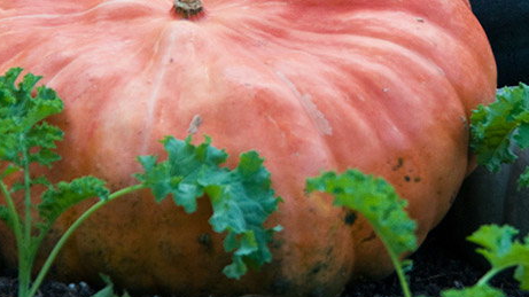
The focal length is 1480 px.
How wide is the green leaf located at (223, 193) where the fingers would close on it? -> Just about 0.049 metres.
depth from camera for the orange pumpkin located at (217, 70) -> Roughly 0.898 metres from the viewpoint.
